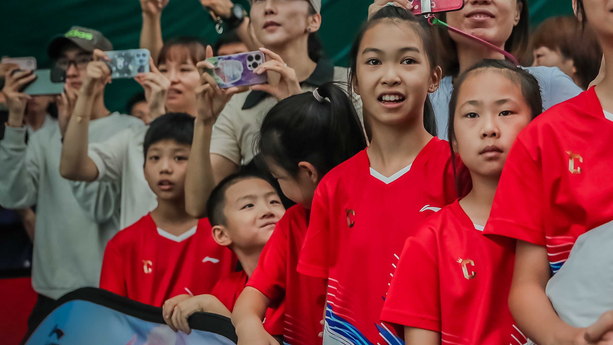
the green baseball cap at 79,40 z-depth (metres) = 3.14
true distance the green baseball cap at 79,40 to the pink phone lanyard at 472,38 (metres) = 1.50
